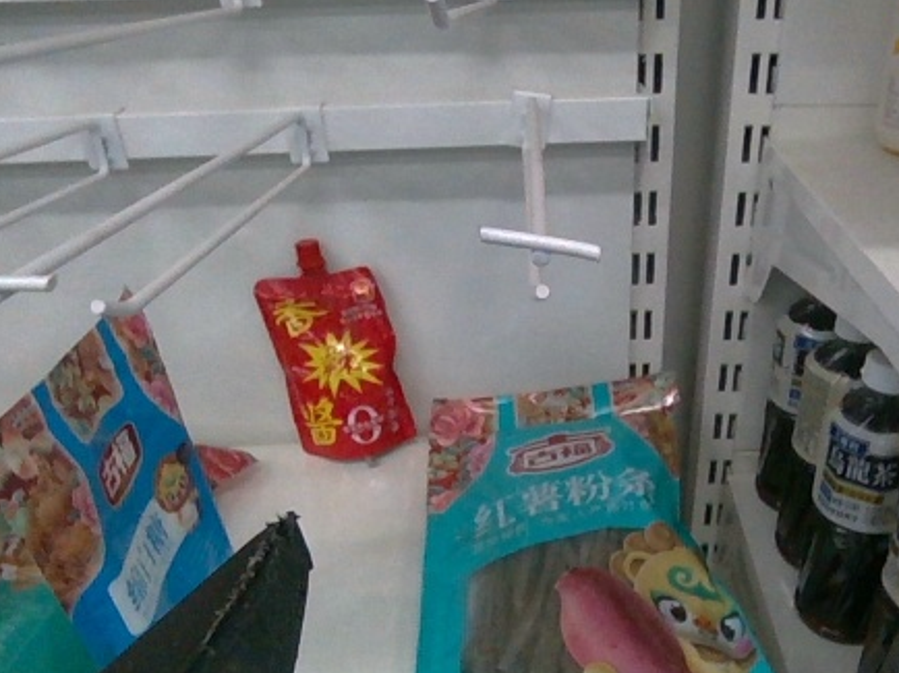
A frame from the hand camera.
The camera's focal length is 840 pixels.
the red pouch near (x=328, y=322) grasp width ... 3.5 inches.
the red pouch near (x=328, y=322) major axis length ... 6.9 inches.
the red pouch near (x=328, y=322) depth ... 24.7 inches.
